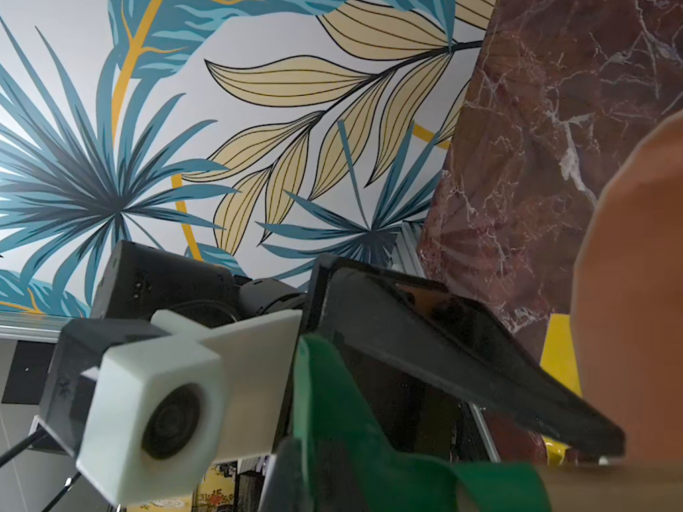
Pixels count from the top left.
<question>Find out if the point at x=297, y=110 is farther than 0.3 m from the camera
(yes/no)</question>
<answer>yes</answer>
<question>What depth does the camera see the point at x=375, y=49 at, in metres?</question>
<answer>about 0.588 m</answer>
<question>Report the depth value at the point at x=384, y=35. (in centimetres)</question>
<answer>about 57.8 cm</answer>
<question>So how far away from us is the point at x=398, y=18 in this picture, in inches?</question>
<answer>about 22.4 in</answer>
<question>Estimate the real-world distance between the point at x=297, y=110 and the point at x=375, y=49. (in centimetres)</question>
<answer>about 13.1 cm</answer>
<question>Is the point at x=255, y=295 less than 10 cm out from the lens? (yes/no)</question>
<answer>no</answer>
